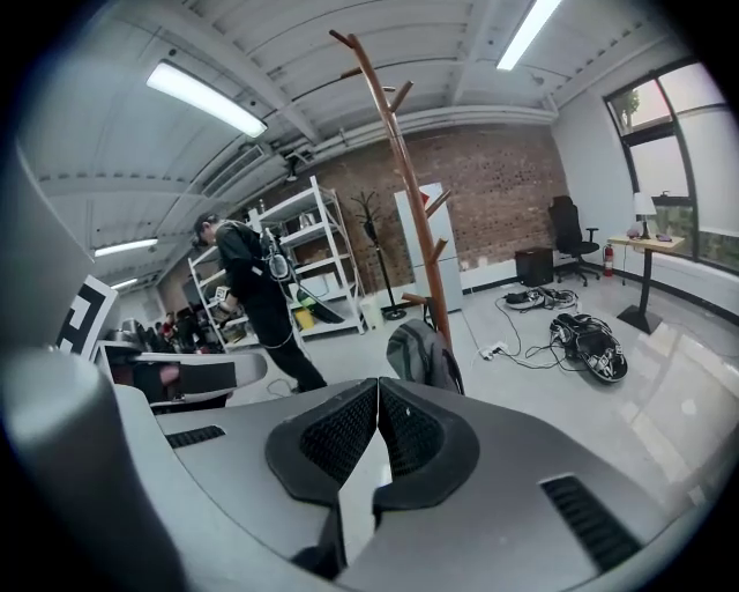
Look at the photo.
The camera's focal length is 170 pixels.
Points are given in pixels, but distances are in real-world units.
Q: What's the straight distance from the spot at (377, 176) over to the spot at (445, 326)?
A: about 240 centimeters
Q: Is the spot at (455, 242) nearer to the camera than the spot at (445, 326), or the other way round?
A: the spot at (445, 326)
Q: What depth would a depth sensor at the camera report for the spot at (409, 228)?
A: about 172 centimeters
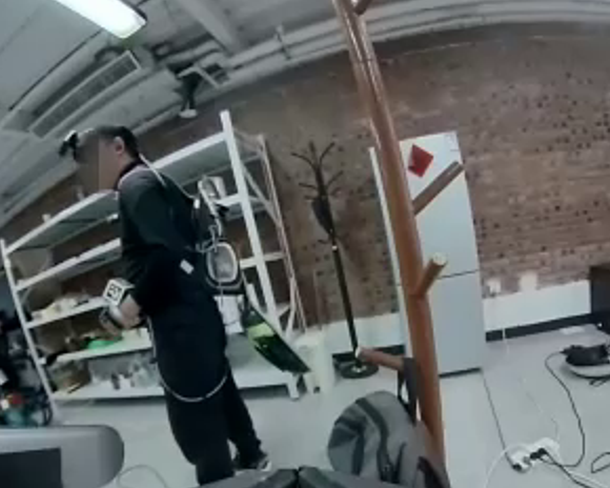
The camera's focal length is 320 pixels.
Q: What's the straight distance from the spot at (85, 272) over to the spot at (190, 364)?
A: about 281 centimeters
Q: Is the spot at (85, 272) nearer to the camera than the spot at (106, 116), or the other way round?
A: the spot at (106, 116)
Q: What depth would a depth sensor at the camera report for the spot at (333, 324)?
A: about 250 centimeters
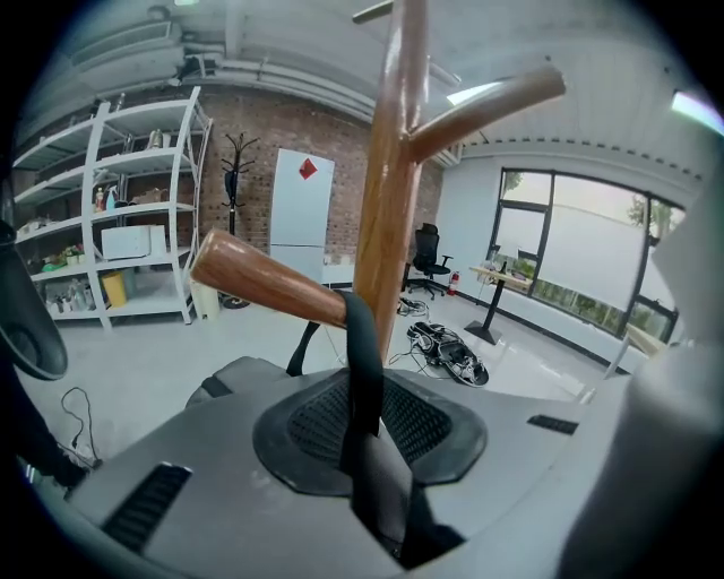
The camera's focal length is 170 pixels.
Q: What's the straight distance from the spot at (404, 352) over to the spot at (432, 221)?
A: about 283 centimeters
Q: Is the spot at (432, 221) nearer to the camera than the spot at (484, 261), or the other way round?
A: the spot at (484, 261)
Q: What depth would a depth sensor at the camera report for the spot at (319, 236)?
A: about 152 centimeters
